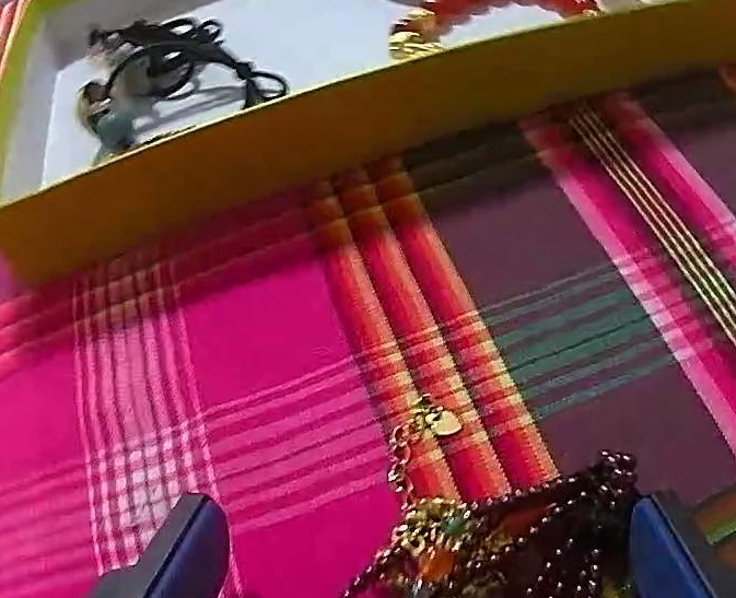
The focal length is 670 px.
Operator: What distance separates the surface at [160, 71] from the camera?
Robot: 22.9 centimeters
Operator: What's the distance to the surface at [428, 11] from the camera position?
Robot: 21.5 centimeters
Operator: Which is the more faraway one, the surface at [281, 81] or the surface at [598, 206]?
Robot: the surface at [281, 81]
Operator: What distance is the surface at [140, 385] from the camera at?
Robot: 16.1 centimeters
Operator: Distance from the surface at [322, 267] to the surface at [598, 206]?
Robot: 7.5 centimeters
